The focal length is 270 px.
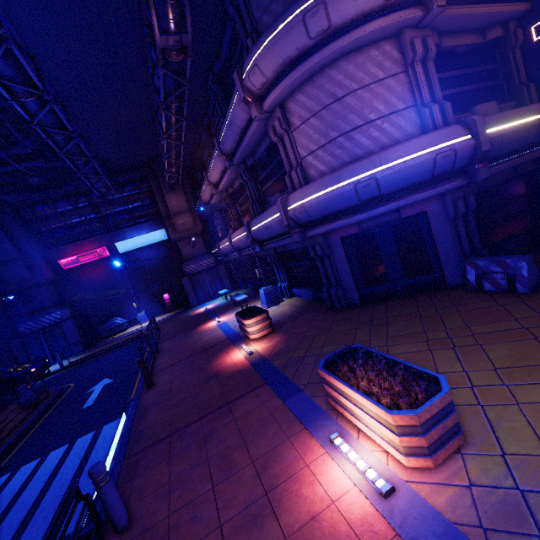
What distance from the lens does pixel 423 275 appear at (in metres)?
9.05

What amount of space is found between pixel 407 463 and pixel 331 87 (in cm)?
933

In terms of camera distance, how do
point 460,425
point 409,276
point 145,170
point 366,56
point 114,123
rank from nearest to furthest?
1. point 460,425
2. point 366,56
3. point 409,276
4. point 114,123
5. point 145,170

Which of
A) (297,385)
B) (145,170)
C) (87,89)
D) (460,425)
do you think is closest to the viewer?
(460,425)

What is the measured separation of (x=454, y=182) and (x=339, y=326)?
535cm

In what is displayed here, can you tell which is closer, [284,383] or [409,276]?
[284,383]

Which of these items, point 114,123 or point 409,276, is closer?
point 409,276

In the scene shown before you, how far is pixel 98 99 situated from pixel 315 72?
37.2 ft

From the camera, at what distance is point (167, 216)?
2411cm

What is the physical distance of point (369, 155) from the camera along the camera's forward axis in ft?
27.0

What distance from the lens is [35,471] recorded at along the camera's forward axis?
698 centimetres

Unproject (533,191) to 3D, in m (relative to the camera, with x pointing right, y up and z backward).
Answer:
(9.89, 2.93, -10.12)

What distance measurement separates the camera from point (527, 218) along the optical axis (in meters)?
10.2

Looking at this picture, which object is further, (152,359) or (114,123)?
(114,123)

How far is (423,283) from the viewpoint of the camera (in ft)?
29.9

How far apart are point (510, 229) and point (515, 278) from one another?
4077 mm

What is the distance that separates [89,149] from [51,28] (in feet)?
17.5

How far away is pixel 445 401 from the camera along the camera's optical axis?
3.40 m

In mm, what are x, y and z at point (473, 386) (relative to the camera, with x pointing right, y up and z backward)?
(3361, -1927, -4453)

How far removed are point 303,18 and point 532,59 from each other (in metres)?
8.47

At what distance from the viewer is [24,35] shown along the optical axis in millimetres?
9172

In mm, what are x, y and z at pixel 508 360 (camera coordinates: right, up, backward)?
(4197, -1597, -4754)

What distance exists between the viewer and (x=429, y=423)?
10.9 ft
